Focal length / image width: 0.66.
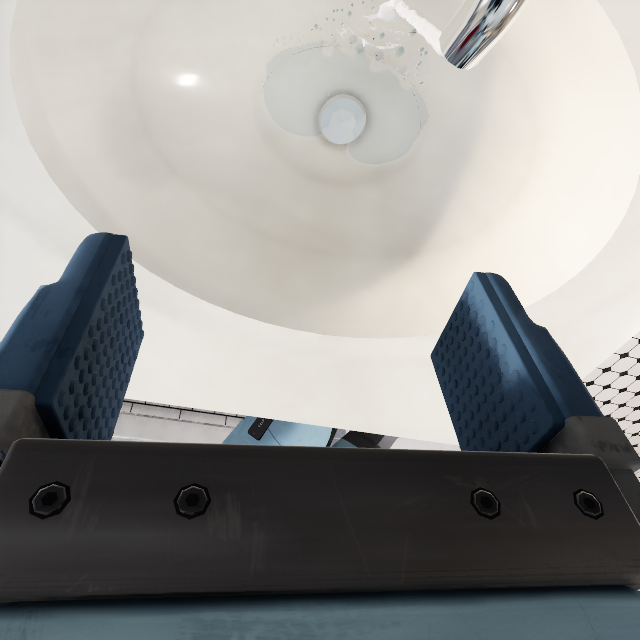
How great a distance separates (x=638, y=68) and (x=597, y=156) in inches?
2.90

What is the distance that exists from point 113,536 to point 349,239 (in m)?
0.408

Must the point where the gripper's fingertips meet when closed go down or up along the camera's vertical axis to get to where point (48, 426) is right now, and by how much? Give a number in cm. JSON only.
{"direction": "down", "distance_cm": 2.4}

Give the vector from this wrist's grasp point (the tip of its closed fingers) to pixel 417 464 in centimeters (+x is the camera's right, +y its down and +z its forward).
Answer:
(2.1, 2.8, -6.3)

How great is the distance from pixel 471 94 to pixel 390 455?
0.380 meters

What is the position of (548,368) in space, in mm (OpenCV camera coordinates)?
(53, 11, 99)

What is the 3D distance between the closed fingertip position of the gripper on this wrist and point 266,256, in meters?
0.293

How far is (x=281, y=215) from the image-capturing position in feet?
1.392

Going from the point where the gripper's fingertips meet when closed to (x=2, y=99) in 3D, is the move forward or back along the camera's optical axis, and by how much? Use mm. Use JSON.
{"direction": "forward", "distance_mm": 123}

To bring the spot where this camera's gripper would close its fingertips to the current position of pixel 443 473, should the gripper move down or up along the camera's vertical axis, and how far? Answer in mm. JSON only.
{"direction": "down", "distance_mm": 29}

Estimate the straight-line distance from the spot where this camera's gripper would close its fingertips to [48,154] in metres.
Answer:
0.252

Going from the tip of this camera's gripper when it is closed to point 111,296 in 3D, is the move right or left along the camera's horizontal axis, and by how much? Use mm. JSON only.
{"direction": "left", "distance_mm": 42}

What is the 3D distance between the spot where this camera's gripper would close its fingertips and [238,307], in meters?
0.263

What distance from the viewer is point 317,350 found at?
1.382ft

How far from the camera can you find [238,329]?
15.56 inches

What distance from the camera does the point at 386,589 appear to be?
5.7cm

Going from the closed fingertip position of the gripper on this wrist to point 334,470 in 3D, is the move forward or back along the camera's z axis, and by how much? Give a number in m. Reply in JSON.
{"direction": "back", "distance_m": 0.066}

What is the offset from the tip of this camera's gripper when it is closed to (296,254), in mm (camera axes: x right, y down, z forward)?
(-18, -60, 299)

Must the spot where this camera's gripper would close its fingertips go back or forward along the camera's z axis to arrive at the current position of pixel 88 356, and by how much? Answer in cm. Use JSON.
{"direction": "back", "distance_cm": 4.4}

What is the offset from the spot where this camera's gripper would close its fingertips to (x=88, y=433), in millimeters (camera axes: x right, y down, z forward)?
(-44, 29, -39)
